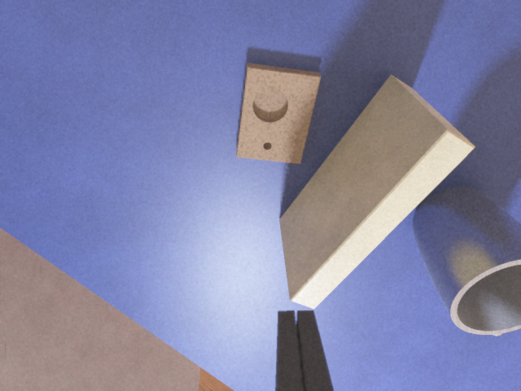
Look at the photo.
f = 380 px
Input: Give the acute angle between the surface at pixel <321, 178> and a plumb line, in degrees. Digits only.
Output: 0
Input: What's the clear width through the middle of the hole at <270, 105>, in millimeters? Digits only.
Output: 22
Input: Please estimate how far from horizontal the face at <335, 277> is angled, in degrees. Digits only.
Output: 0
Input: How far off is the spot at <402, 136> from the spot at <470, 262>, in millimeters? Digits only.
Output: 94
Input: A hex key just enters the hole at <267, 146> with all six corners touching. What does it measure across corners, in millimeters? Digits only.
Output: 5
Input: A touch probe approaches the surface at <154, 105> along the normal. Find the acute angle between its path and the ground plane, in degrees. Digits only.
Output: 90
